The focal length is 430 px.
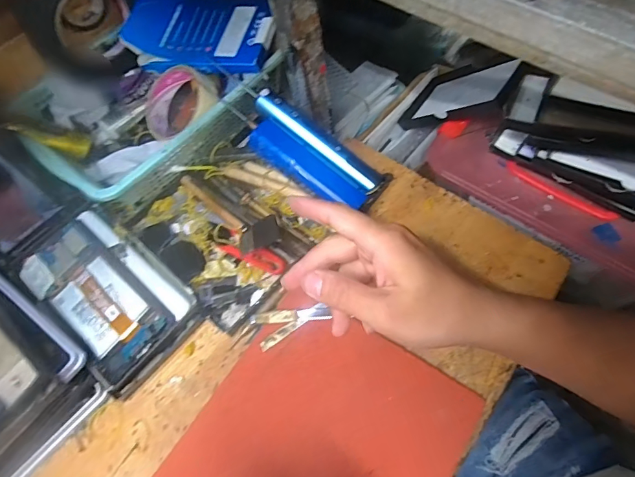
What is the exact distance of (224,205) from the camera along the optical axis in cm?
46.5

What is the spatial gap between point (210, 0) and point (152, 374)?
1.358ft

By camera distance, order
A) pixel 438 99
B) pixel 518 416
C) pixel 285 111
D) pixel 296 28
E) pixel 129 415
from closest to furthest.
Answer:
1. pixel 296 28
2. pixel 129 415
3. pixel 285 111
4. pixel 518 416
5. pixel 438 99

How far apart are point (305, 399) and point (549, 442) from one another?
29.9 cm

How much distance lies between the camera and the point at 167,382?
412 millimetres

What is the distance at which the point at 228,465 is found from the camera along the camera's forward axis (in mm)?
369

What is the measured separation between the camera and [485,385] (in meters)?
0.368

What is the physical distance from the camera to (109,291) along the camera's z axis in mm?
419

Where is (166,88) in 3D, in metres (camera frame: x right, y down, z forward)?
(-0.170, -0.172, 0.503)

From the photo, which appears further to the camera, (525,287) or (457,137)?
(457,137)

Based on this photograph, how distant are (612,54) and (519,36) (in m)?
0.058

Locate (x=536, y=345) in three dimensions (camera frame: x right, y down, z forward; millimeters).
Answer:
(152, 73, 285)

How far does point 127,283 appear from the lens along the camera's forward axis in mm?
419

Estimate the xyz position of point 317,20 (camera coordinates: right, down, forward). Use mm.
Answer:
(1, -194, 375)

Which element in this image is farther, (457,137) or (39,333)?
(457,137)

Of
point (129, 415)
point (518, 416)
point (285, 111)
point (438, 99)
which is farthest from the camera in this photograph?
point (438, 99)

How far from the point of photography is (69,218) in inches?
18.35

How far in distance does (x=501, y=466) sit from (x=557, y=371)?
0.735ft

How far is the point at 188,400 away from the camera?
0.402 metres

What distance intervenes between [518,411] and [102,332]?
45.6cm

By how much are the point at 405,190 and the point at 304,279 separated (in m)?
0.208

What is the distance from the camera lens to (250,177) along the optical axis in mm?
469

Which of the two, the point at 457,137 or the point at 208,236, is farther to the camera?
the point at 457,137
